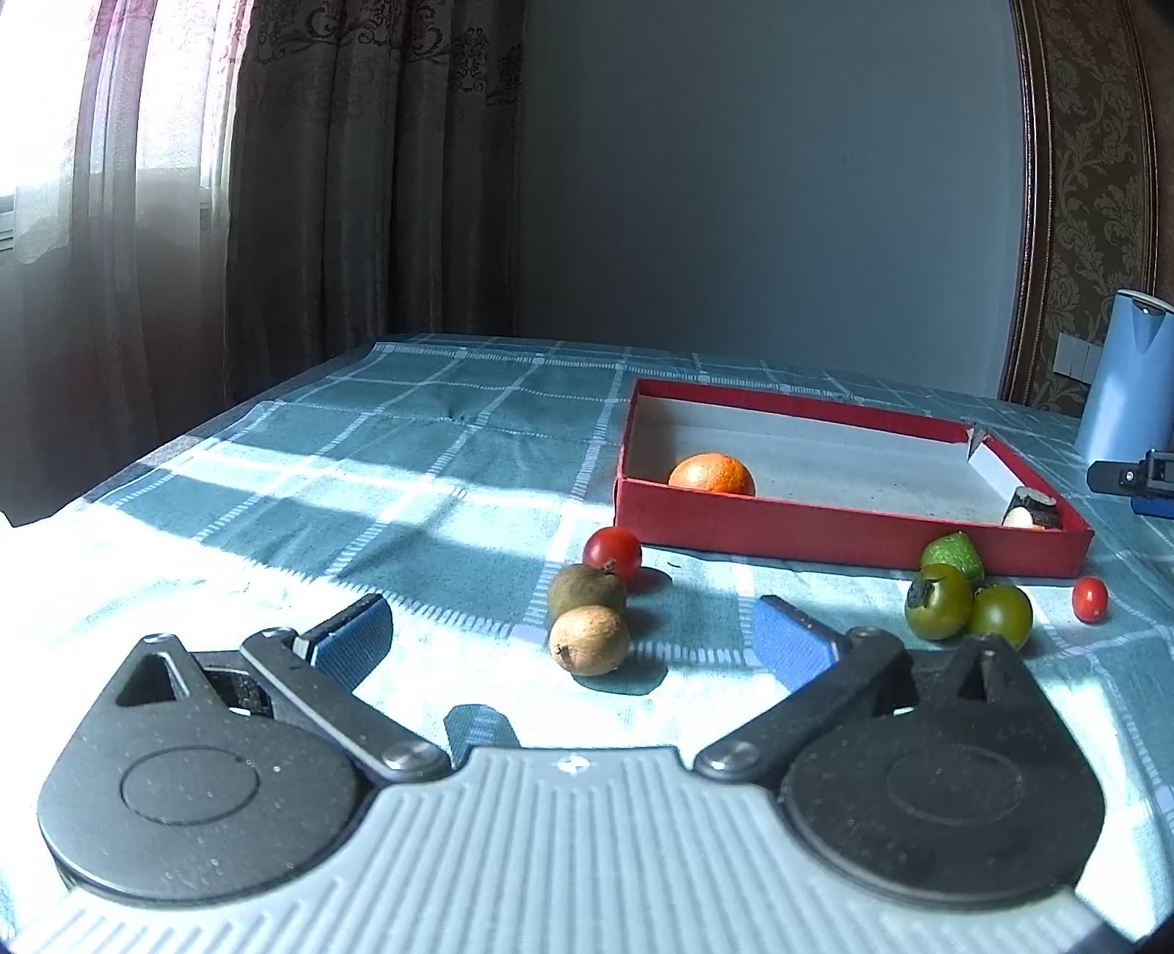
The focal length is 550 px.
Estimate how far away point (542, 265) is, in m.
1.33
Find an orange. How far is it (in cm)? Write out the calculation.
Position in the image: (706, 472)
Edge pixels: (674, 468), (751, 476)
Size in the image = √((751 - 674)² + (476 - 468)²) = 77 px
Real size ≈ 3.8 cm
Depth = focal length · real size / size in the image = 550 · 3.8 / 77 = 27.1 cm
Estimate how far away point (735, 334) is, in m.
1.22
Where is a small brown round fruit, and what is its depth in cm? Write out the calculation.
Position in the image: (588, 637)
Edge pixels: (549, 640), (629, 640)
Size in the image = 629 - 549 = 80 px
Real size ≈ 2.6 cm
Depth = focal length · real size / size in the image = 550 · 2.6 / 80 = 17.9 cm
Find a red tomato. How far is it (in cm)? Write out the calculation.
Position in the image: (617, 544)
Edge pixels: (588, 539), (641, 562)
Size in the image = √((641 - 588)² + (562 - 539)²) = 58 px
Real size ≈ 2.5 cm
Depth = focal length · real size / size in the image = 550 · 2.5 / 58 = 23.7 cm
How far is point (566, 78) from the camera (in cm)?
112.6
